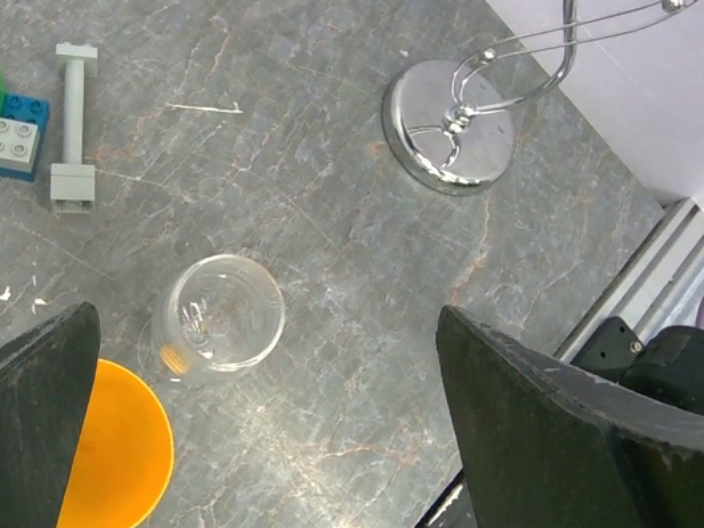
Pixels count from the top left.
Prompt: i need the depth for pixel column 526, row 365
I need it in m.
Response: 0.107

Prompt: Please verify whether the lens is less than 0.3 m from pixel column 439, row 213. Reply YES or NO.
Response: NO.

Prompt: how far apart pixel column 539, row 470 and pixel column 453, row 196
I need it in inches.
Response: 20.0

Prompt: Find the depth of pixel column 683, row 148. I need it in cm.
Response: 69.8

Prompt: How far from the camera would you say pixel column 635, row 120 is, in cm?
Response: 70.6

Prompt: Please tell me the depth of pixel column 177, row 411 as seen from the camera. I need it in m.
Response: 0.431

